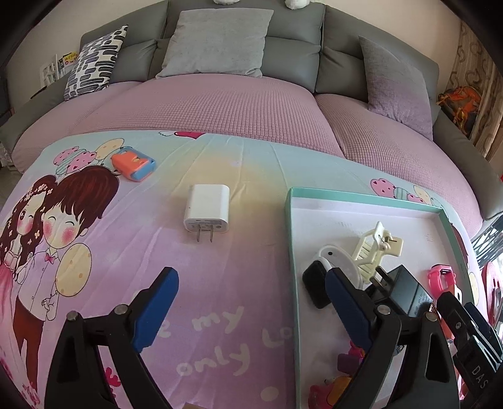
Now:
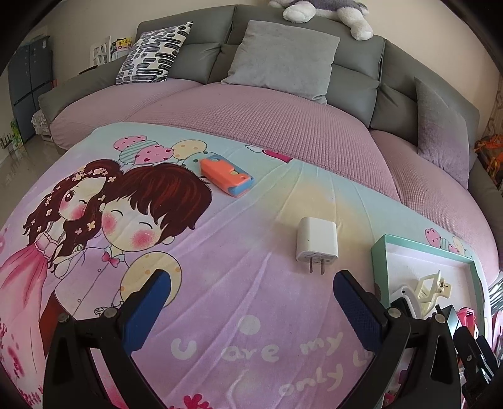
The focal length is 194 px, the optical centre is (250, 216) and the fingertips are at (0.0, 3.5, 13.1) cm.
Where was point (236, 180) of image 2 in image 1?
[136, 166]
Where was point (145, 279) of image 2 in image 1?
[69, 269]
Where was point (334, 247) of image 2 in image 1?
[220, 210]
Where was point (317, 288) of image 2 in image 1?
[209, 257]
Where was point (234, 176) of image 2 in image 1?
[135, 163]
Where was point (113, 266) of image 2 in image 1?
[51, 263]
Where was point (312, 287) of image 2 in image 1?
[203, 256]
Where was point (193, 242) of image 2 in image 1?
[101, 229]
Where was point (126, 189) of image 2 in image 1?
[58, 197]
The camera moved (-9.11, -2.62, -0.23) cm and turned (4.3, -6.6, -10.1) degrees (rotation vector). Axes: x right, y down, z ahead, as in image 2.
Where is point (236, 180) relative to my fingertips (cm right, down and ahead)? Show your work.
In image 1: (136, 166)
Lens distortion: too large to triangulate
Depth by eye ~ 23.0 cm
Right of the camera = (x - centre x) * depth / focal length = (236 - 250) * 23.0 / 194 = -1.7 cm
Down from the camera = (y - centre y) * depth / focal length = (180 - 216) * 23.0 / 194 = -4.3 cm
From the fingertips = (right, down, depth) - fingertips = (-1.7, -4.3, 23.0) - (0.0, 3.5, 13.1) = (-1.7, -7.8, 9.9) cm
Would the fingertips close on that exact spot? no
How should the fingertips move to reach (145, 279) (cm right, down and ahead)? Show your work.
In image 1: (69, 269)
Lens distortion: too large to triangulate
Depth by eye ~ 15.8 cm
Right of the camera ~ -10.1 cm
Down from the camera ~ 6.0 cm
From the fingertips = (right, down, depth) - fingertips = (-10.1, 6.0, 15.8) - (0.0, 3.5, 13.1) = (-10.1, 2.5, 2.7) cm
Would the fingertips close on that exact spot? no
